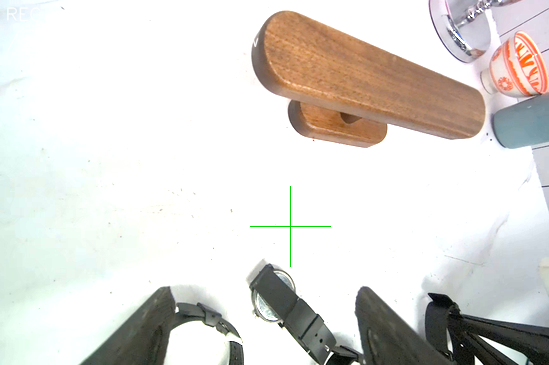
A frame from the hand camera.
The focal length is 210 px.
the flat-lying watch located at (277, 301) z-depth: 17.2 cm
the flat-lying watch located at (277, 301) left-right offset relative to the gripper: right by 1.4 cm
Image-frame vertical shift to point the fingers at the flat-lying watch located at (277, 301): down
